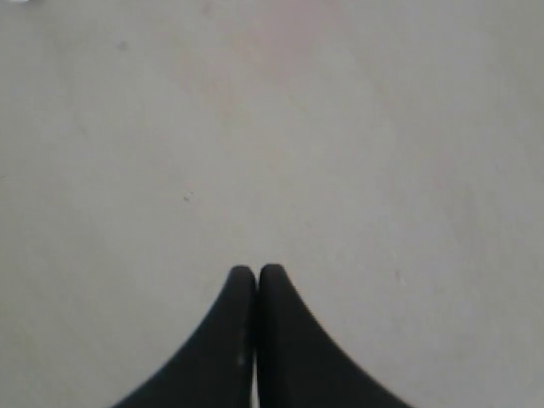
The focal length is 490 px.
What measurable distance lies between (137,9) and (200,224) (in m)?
0.12

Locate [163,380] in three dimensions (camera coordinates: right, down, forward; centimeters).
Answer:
(-1.5, 2.5, 7.2)

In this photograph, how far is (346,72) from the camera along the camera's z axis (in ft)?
0.93

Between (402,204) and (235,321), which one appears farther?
(402,204)

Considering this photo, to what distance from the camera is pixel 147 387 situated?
0.07 meters

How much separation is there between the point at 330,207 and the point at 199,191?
77mm

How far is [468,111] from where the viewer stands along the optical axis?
29.9cm

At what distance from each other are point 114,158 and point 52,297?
0.08 metres

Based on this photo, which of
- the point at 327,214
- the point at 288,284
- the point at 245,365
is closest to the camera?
the point at 245,365

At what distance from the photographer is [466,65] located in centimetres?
29.6

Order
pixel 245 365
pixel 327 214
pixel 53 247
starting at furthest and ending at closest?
pixel 327 214, pixel 53 247, pixel 245 365

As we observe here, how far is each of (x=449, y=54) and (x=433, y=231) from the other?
0.11 meters

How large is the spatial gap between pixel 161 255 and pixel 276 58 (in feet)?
0.42

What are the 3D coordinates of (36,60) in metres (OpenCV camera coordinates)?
(-0.122, -0.075, 0.248)

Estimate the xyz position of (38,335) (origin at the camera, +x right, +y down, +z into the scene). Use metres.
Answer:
(-0.123, 0.069, 0.262)

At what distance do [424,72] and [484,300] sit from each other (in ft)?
0.47

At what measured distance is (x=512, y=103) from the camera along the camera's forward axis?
30.5cm

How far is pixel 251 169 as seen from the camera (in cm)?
27.6

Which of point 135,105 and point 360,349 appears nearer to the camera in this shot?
point 135,105

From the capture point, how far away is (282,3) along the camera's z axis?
0.889 feet

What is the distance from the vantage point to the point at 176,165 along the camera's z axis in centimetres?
26.8

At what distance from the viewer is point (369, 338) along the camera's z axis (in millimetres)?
300
